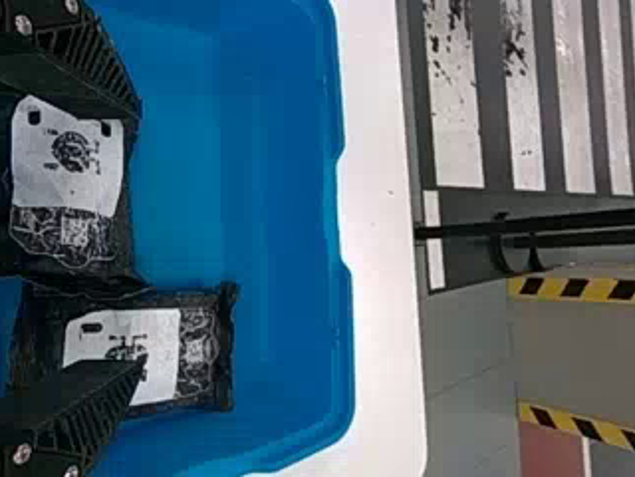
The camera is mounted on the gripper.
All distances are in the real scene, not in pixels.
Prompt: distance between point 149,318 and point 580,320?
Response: approx. 2.13 m

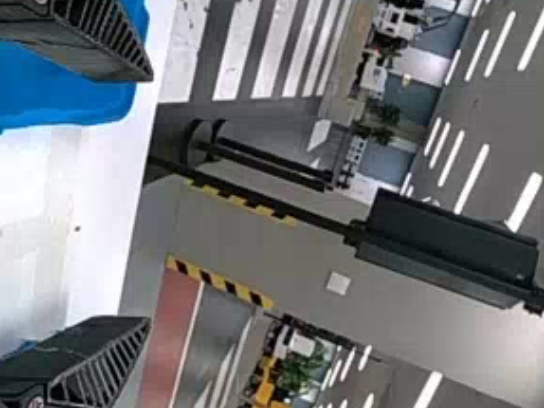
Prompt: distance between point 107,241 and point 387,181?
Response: approx. 11.84 m

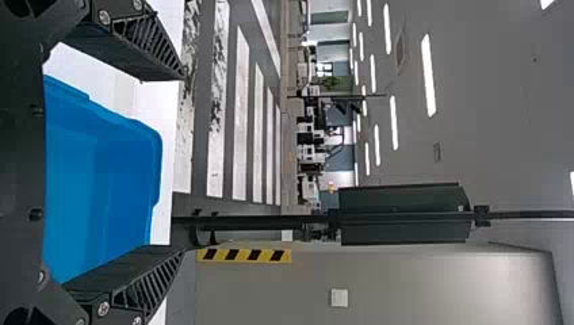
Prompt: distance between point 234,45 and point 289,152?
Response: approx. 4.23 m

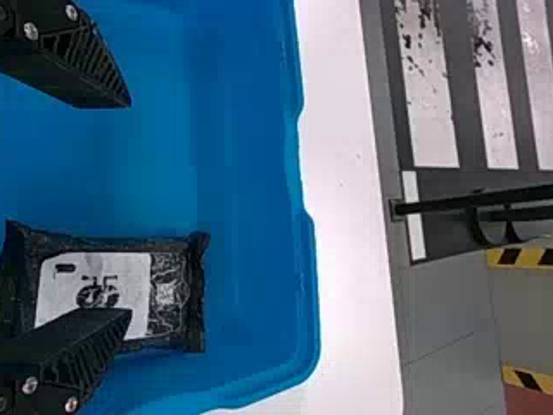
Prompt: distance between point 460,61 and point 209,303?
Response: approx. 2.31 m

